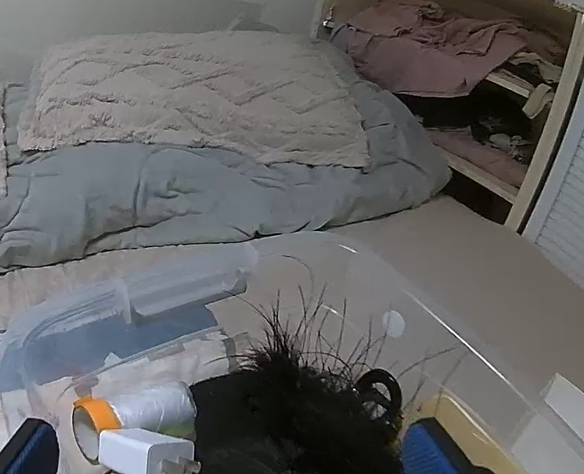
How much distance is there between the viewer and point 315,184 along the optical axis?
0.814m

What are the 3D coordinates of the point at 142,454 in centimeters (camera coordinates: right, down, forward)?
(-7.4, 11.0, 18.9)

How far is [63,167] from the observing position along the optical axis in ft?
1.833

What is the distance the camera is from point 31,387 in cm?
17.1

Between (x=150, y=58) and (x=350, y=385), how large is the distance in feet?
2.269

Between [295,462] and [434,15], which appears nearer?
[295,462]

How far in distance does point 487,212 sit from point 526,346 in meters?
0.527

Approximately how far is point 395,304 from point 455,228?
0.692 meters

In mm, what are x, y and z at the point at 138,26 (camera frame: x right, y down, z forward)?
(-355, -541, 933)

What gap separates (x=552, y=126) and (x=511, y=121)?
9.60 inches

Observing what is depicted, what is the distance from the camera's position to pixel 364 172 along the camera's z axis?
2.872ft

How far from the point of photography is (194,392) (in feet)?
0.960

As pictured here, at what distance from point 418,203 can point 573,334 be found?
0.460 metres

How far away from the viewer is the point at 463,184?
1.118m

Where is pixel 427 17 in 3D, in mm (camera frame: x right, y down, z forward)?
(418, -661, 1117)

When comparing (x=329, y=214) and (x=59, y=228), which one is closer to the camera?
(x=59, y=228)

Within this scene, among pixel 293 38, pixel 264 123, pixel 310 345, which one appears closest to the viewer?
pixel 310 345

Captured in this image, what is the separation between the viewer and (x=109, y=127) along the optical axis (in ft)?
2.041

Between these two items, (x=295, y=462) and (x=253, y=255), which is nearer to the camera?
(x=295, y=462)

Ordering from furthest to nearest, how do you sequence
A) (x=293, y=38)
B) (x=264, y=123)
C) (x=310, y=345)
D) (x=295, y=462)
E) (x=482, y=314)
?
(x=293, y=38) → (x=264, y=123) → (x=482, y=314) → (x=310, y=345) → (x=295, y=462)

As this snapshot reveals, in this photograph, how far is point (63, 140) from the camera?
0.576 meters

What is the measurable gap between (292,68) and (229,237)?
0.419 metres

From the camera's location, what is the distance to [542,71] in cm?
88.9
